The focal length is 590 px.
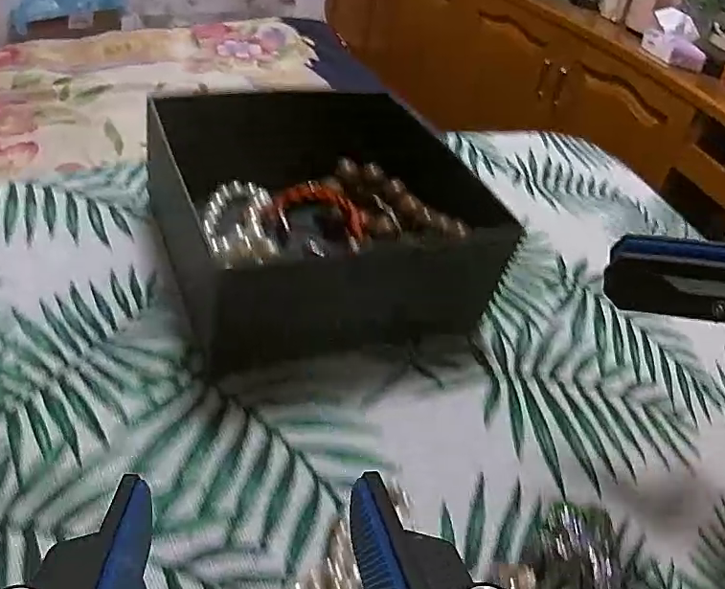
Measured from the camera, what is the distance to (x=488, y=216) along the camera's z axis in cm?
25.0

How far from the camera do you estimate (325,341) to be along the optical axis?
22.6 cm

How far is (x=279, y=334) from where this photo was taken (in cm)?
21.0

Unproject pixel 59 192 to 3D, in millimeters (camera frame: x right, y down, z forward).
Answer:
(-155, -56, 275)

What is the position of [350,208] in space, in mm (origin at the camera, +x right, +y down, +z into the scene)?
(-5, -40, 274)

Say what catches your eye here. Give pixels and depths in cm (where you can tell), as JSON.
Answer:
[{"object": "wooden cabinet", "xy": [542, 65], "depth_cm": 141.2}, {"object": "pearl strand", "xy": [231, 228]}, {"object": "brown bead bracelet", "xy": [398, 199]}, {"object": "red-orange bracelet", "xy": [317, 194]}, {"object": "black open box", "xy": [355, 290], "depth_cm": 21.0}]

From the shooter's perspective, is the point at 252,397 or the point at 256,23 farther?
the point at 256,23

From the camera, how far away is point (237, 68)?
1186 mm

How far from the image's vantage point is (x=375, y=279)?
210 millimetres

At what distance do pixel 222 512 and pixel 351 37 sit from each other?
218.0 cm

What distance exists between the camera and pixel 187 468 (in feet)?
0.604

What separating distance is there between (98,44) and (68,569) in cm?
135.3

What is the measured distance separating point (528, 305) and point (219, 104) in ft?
0.591

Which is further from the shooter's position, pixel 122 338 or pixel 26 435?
pixel 122 338

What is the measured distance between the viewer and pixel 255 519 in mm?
177

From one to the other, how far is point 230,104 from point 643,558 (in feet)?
0.889

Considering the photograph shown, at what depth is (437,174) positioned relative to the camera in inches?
11.02

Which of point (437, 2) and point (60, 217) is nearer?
point (60, 217)
